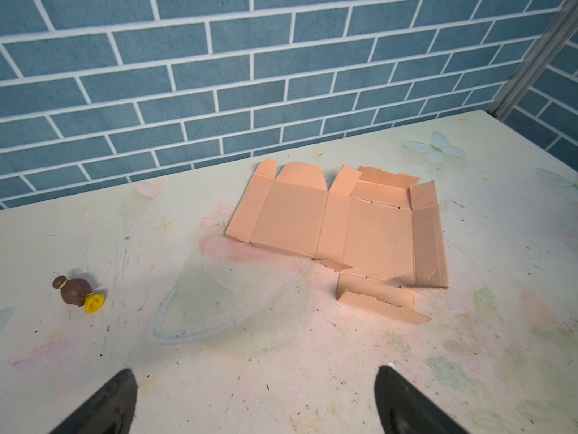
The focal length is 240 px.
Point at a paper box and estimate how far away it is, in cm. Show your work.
Position in the image: (367, 228)
Edge pixels: (243, 197), (444, 259)
Apparent size = sqrt((444 - 243)^2 + (259 - 197)^2) = 210 px
True size ≈ 32.3 cm
Distance from the camera = focal length * true size / apparent size = 240 * 32.3 / 210 = 36.9 cm
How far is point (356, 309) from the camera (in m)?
0.325
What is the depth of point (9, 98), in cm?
33.1
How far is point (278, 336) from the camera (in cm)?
30.7
